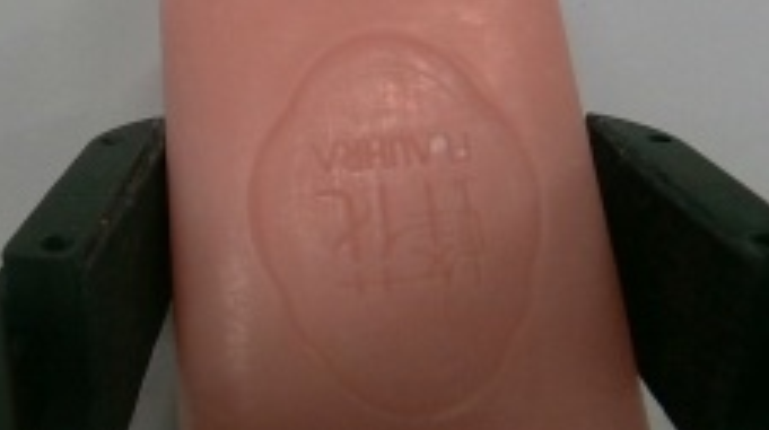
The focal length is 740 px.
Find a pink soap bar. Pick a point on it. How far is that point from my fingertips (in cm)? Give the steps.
Where the fingertips would meet: pixel (364, 177), depth ≈ 11.4 cm
Pink soap bar: pixel (414, 391), depth ≈ 7.2 cm
Ahead = object depth - fingertip depth = 7.2 - 11.4 = -4.2 cm
Right of the fingertips ≈ 0.1 cm
Down from the fingertips ≈ 1.8 cm
Straight-line distance = sqrt(ahead^2 + right^2 + down^2) = sqrt((-4.2)^2 + 0.1^2 + 1.8^2) = 4.6 cm
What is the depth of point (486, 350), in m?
0.073
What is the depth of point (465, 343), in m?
0.073
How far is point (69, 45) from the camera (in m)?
0.118
